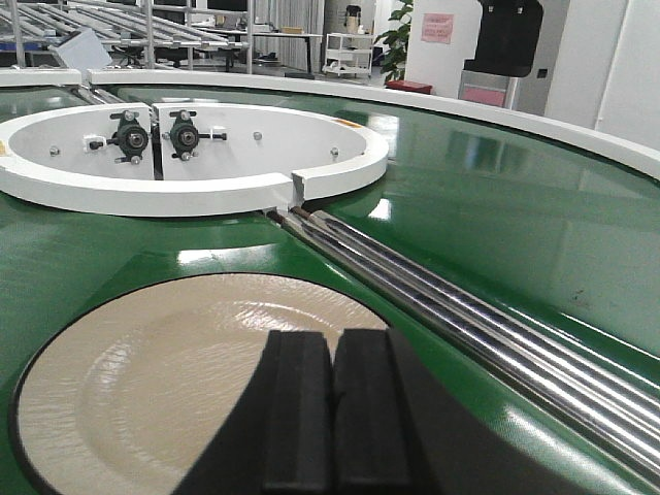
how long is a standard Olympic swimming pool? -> An Olympic swimming pool is 50 metres long.
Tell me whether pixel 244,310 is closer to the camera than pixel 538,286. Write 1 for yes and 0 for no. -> 1
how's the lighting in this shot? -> Bright, with some glare on the green surface
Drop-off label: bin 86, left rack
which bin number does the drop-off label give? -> Bin 86
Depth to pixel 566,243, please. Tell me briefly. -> Roughly 0.626 meters.
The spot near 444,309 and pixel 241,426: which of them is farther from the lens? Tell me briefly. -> Probably the spot near 444,309.
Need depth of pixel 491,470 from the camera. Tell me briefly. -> Around 0.070 meters.
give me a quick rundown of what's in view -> A glossy green surface fills most of the view, with a beige rounded disc-like piece in front and long shiny metal bars running along the right. Behind them is a curved white rim or wall with two dark knob-like fittings. A room with metal frames, a plant and a white wall shows in the background.
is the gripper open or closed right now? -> It looks closed, with the two dark fingers almost touching.
